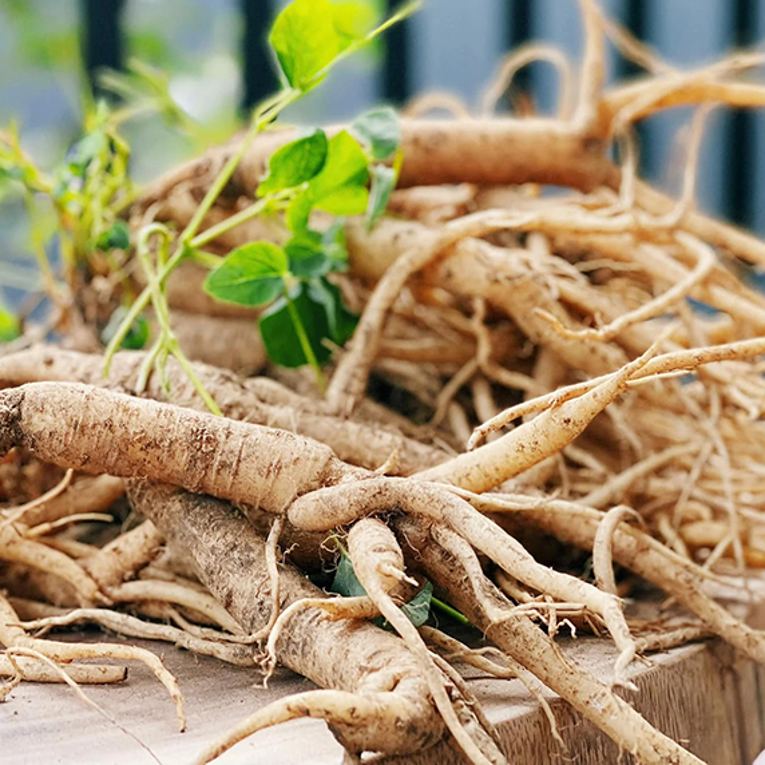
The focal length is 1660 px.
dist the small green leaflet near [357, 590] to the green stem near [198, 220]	4.7 in.
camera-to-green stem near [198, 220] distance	18.0 in.
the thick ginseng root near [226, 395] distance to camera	17.5 in.
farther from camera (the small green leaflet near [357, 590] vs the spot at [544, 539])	The spot at [544, 539].
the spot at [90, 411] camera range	16.0 in.
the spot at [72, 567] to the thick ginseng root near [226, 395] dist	2.5 in.
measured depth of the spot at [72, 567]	17.6 in.
